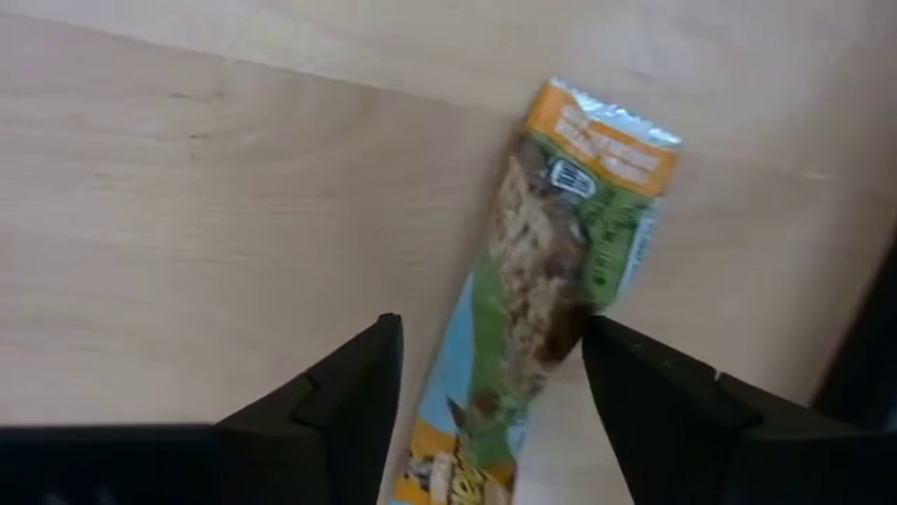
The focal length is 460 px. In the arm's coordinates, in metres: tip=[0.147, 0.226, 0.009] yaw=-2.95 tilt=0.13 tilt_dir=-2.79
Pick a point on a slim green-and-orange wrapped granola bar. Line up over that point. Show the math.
Slim green-and-orange wrapped granola bar: at (540, 303)
Going straight down, the gripper lands at: (485, 311)
Gap right in the picture ≈ 0.013 m
Gap up in the picture ≈ 0.004 m
Picture right, in the arm's axes = (cos(yaw), sin(yaw)) = (cos(-2.95), sin(-2.95)) = (-0.982, -0.190)
Picture up, in the arm's axes = (-sin(yaw), cos(yaw)) = (0.190, -0.982)
Move = gap right × picture right + gap up × picture up = 0.013 × (-0.982, -0.190) + 0.004 × (0.190, -0.982) = (-0.012, -0.006) m
Goal = tip + move = (0.147, 0.226) + (-0.012, -0.006) = (0.135, 0.220) m
Distance to move = √((-0.012)² + (-0.006)²) = 0.013 m
Already lined up (within 0.02 m)? 0.013 < 0.02, so yes
